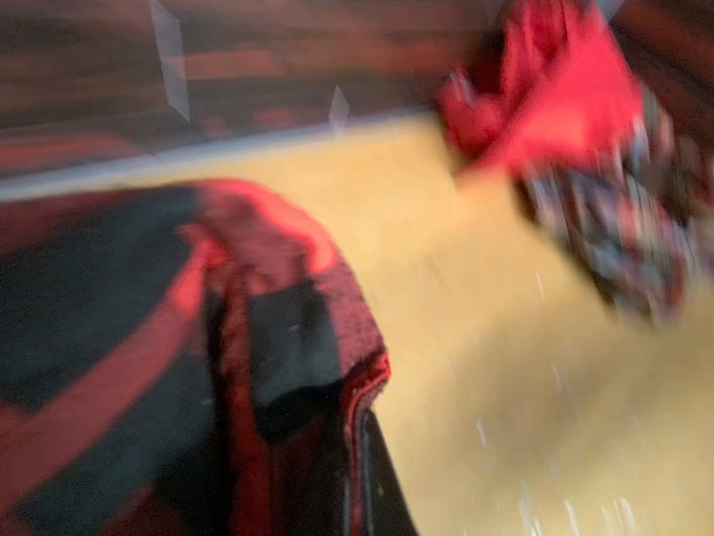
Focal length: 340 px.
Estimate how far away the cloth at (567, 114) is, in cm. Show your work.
Actual span ≈ 20.0 cm
Endpoints: (498, 56), (609, 150)
Span in the image = sqrt((609 - 498)^2 + (150 - 56)^2) = 145 px
Depth = focal length * actual span / span in the image = 340 * 20.0 / 145 = 46.9 cm
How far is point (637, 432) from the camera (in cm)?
35.1
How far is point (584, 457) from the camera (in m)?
0.322
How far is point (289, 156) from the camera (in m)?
0.456
